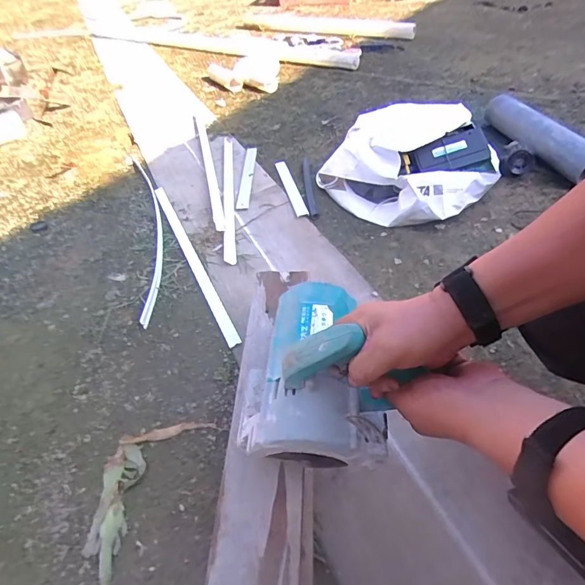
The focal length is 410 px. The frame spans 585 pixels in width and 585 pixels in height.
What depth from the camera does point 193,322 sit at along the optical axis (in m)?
0.77

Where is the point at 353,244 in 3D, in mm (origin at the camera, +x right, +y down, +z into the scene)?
(131, -104, 884)

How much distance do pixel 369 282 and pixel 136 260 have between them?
0.51 m

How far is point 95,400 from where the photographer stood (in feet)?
2.16

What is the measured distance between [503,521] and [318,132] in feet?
3.68

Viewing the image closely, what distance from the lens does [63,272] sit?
90.1cm

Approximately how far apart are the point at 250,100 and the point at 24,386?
1280mm

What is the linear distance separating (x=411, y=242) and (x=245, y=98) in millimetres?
1045

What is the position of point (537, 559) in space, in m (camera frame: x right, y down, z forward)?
(0.276, 0.301, 0.459)

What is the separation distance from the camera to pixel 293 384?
407mm

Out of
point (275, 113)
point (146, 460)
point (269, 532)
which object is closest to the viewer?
point (269, 532)

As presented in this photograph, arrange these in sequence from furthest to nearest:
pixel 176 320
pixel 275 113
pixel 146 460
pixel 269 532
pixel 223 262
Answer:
pixel 275 113 > pixel 223 262 > pixel 176 320 > pixel 146 460 > pixel 269 532

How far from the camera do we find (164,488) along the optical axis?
0.55 metres

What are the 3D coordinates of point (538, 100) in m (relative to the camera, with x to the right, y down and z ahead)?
(0.797, -0.622, 1.322)

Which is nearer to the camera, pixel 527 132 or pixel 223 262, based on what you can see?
pixel 223 262

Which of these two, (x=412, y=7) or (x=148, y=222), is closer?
(x=148, y=222)

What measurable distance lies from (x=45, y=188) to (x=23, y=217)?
145 mm

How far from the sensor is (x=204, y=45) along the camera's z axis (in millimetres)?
2143

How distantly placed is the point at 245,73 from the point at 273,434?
164.6cm

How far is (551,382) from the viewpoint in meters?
0.62

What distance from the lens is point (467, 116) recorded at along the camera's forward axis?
3.074 ft

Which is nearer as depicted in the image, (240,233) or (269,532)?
(269,532)

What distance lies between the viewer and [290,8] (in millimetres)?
2293
